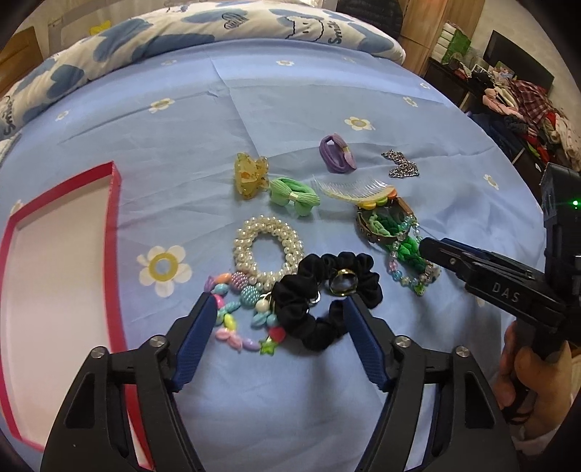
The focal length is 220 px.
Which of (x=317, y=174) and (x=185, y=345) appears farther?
(x=317, y=174)

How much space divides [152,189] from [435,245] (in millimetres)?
271

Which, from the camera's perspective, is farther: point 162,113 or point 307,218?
point 162,113

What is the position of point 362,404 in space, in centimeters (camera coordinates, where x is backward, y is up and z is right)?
(-11.8, -11.6, 5.8)

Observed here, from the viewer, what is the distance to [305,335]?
0.130 metres

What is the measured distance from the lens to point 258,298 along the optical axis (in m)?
0.155

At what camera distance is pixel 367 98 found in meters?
0.386

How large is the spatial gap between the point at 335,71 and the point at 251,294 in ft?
1.959

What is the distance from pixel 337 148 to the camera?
0.242 meters

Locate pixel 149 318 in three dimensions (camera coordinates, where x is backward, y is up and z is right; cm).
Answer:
(-14.1, -6.0, -9.8)

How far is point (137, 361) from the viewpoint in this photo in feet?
0.195

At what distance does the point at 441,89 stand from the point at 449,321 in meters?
2.075

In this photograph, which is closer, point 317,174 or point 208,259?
point 208,259

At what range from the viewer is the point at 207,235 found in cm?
18.5

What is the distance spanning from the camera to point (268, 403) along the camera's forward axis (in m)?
0.119

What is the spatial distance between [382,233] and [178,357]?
0.616ft

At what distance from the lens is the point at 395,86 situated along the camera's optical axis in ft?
1.616
